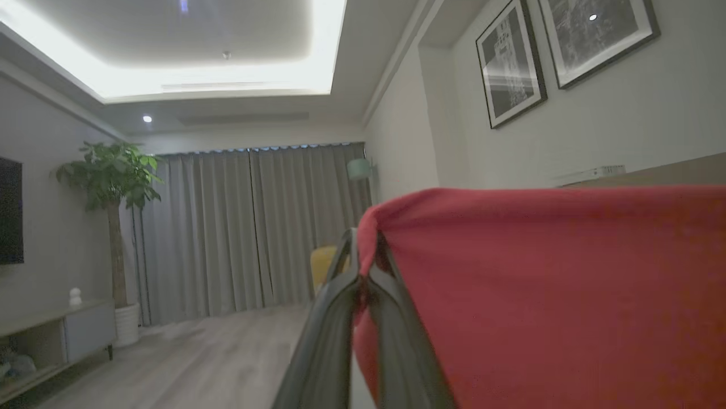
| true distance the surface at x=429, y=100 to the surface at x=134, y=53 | 8 feet |
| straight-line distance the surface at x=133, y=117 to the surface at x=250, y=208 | 5 feet |
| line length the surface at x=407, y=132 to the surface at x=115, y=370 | 10 feet |
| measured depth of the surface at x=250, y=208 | 12 feet |
